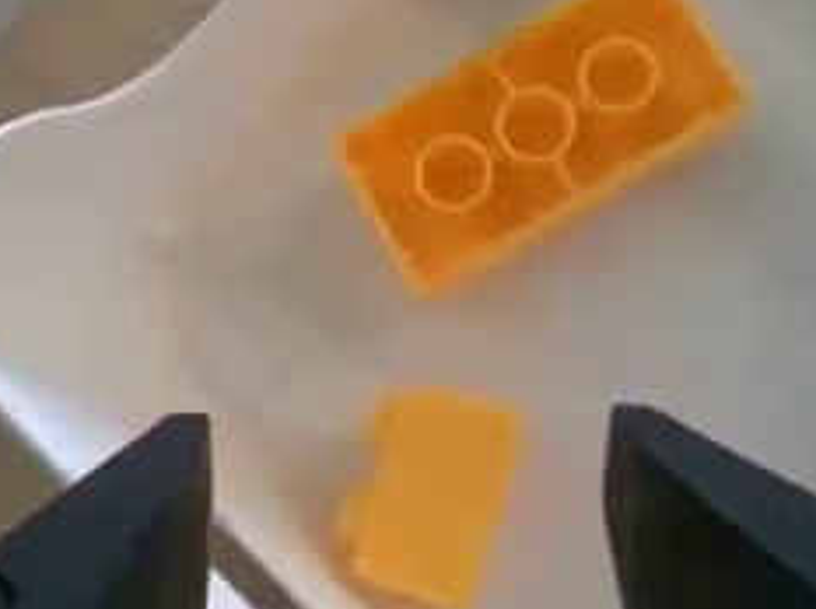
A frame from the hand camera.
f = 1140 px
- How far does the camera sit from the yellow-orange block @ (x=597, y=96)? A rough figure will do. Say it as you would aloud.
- eight inches
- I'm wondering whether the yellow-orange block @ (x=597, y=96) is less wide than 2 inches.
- yes
